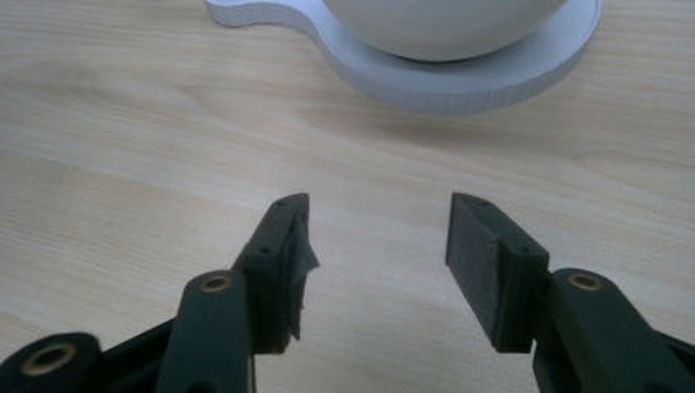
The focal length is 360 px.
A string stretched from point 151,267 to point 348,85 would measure 14.2 cm.
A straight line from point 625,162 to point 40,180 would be 31.0 cm long.
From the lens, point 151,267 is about 17.0 cm away.
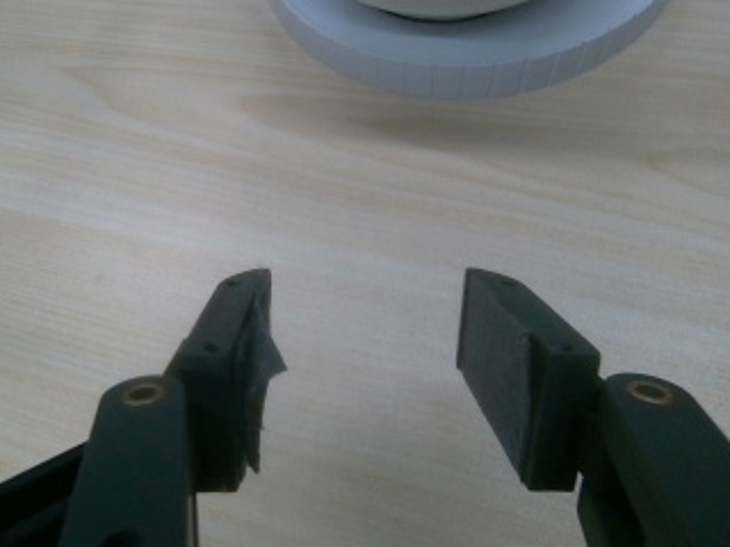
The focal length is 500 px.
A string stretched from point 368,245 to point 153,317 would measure 7.5 cm.
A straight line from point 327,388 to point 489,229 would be 7.1 cm long.
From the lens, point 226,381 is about 6.9 cm away.
